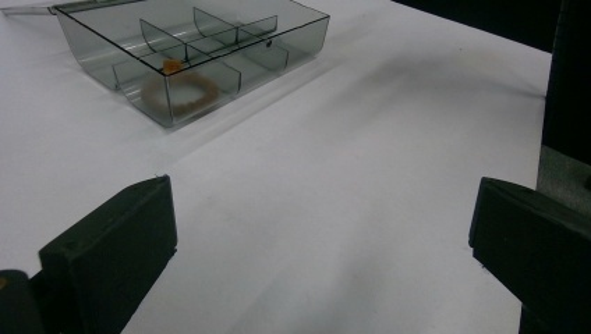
range offset pixel [138, 54] behind pixel [271, 215]:
97 mm
pixel [220, 277] observed depth:
144 mm
pixel [537, 91] camera depth:
349 mm
